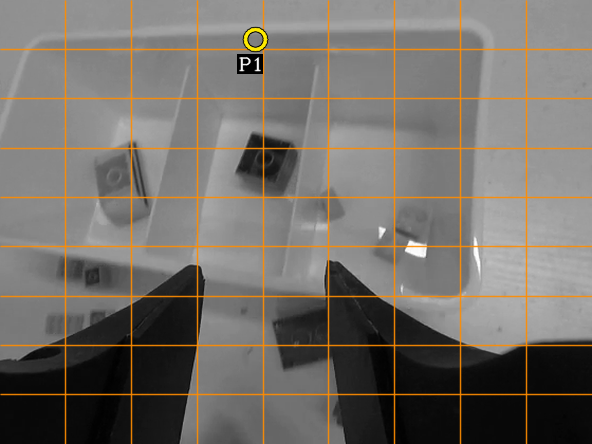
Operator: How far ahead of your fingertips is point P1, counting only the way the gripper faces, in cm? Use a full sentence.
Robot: Looking down the gripper's axis, the fingertips are behind point P1 by 14.9 centimeters.
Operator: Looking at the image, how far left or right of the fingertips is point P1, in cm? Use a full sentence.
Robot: Lining my fingers up with point P1 takes a sideways move of 0.7 centimeters to the left.
